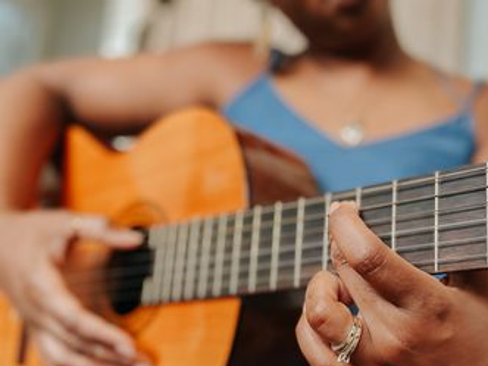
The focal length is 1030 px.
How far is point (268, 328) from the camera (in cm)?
62.3
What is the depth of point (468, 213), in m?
0.464
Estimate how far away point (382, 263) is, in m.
0.440
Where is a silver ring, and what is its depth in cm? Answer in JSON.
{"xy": [349, 341], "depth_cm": 46.4}
